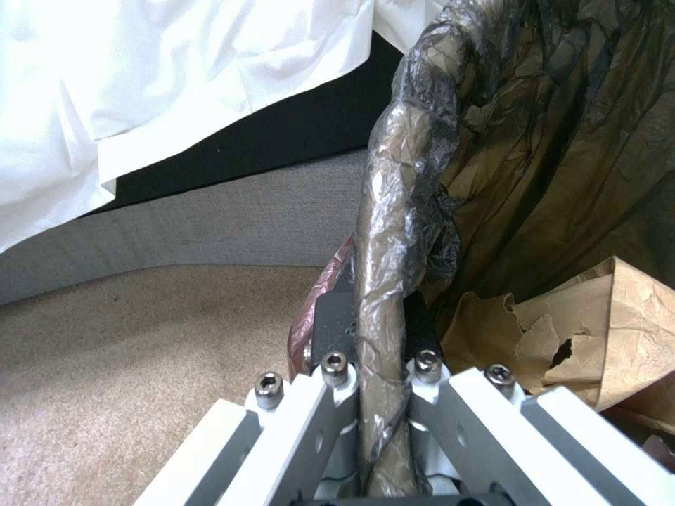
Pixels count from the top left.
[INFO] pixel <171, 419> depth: 51.9 centimeters
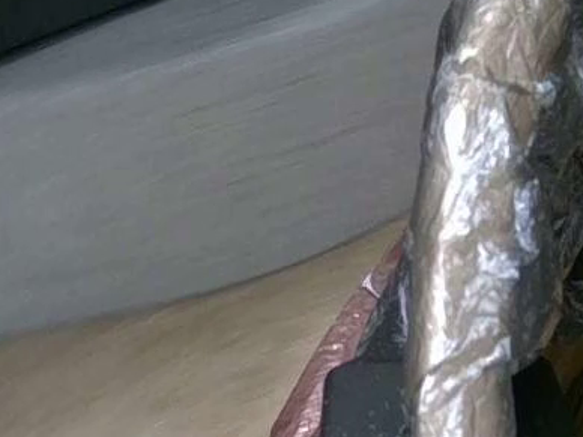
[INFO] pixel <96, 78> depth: 46.6 centimeters
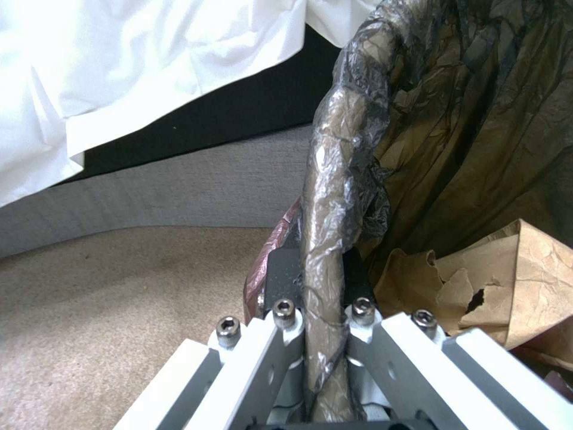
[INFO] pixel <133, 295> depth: 58.4 centimeters
